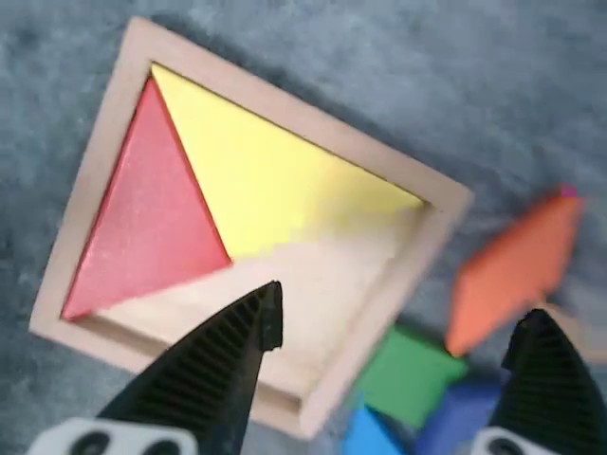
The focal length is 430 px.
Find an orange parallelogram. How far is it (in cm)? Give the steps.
Position in the image: (512, 266)
Opposite edges: (448, 325), (578, 221)
Span in the image = √((578 − 448)² + (325 − 221)²) = 166 px
Actual span ≈ 6.1 cm
Distance = focal length × actual span / span in the image = 430 × 6.1 / 166 = 15.8 cm
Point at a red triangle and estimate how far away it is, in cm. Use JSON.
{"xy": [143, 228], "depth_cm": 15.2}
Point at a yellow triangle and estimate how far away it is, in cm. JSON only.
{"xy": [276, 190], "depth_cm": 14.6}
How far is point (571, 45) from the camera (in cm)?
13.8
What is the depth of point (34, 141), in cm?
14.8
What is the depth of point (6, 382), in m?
0.18
